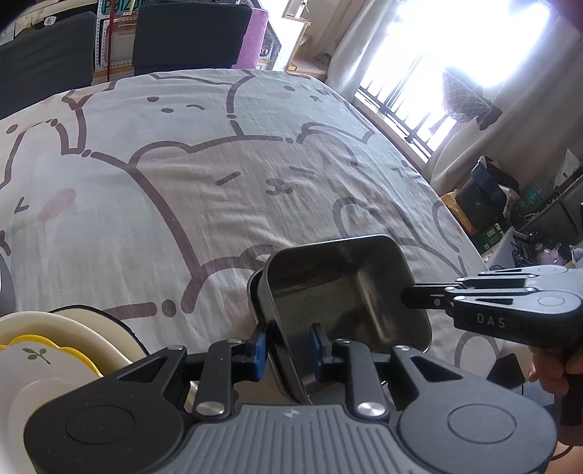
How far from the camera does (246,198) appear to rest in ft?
0.945

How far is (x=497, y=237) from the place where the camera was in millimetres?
1369

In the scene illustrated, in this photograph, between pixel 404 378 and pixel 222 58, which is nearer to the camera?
pixel 404 378

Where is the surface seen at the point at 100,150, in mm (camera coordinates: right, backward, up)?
(-232, -251, 142)

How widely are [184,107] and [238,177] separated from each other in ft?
0.569

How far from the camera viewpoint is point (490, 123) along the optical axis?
1242 millimetres

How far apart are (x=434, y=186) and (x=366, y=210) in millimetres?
1980

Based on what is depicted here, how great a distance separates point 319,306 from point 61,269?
233mm

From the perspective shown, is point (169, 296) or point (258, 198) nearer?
point (169, 296)

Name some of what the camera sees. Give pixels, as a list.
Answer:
- window (455,47)

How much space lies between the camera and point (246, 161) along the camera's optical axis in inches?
12.49

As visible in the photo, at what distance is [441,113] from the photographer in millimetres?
1841

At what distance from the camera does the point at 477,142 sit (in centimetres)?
147.2

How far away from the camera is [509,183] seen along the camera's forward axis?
4.558ft

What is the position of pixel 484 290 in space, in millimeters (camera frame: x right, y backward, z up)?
(131, -150, -16)

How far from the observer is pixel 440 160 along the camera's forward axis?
185.5cm

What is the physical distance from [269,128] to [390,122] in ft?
8.157

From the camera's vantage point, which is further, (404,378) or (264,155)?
(264,155)
